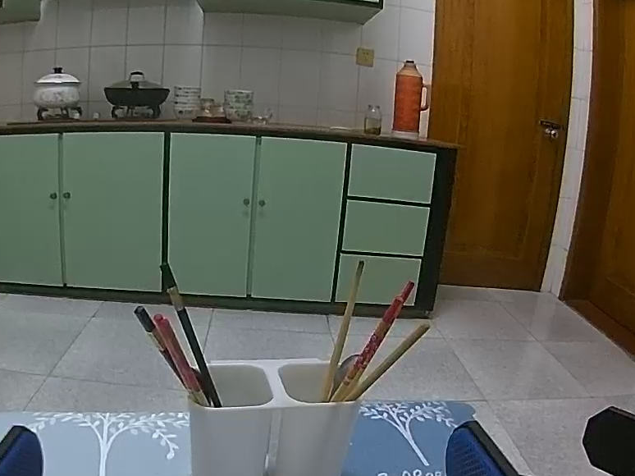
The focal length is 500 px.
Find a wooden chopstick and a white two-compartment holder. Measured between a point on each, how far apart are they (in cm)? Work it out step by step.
Wooden chopstick: pixel (327, 389), depth ≈ 44.0 cm
White two-compartment holder: pixel (273, 422), depth ≈ 41.1 cm
Difference in the image plane ≈ 5.5 cm
Depth difference = 44.0 − 41.1 = 2.9 cm
Total distance = √(difference in the image plane² + depth difference²) = √(5.5² + 2.9²) = 6.2 cm
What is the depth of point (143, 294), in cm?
221.1
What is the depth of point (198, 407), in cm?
39.7
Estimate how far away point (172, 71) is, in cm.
237.7
